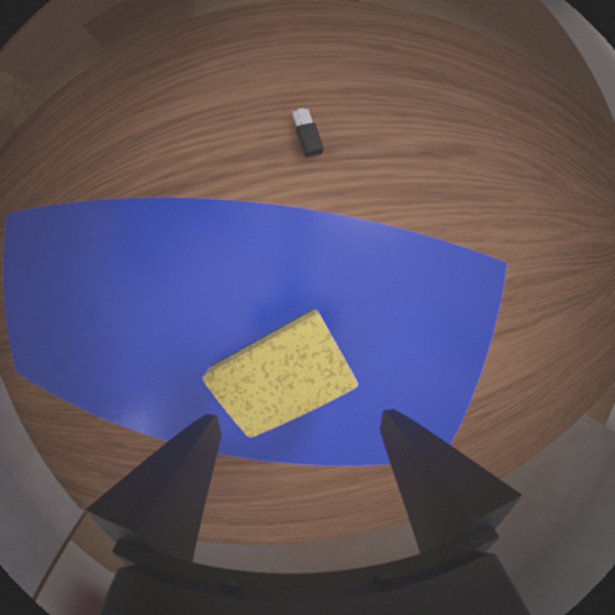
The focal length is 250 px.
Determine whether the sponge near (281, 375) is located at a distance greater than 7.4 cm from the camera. yep
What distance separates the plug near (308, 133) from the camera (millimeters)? about 147 mm
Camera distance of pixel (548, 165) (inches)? about 6.6 in
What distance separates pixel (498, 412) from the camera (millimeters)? about 222 mm
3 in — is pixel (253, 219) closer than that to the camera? nope
